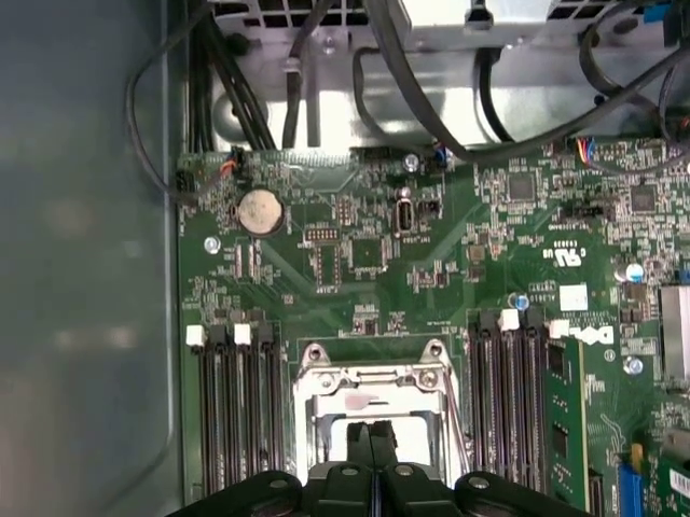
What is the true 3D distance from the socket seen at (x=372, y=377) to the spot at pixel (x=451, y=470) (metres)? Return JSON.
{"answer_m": 0.058}

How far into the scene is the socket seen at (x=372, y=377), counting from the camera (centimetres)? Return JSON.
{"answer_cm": 19.6}

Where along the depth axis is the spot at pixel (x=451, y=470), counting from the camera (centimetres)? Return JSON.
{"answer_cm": 19.8}

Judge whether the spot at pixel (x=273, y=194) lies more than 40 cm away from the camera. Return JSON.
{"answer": false}

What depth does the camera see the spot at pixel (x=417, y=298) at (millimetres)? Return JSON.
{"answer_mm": 202}

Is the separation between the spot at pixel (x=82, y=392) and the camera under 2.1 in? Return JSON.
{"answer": false}

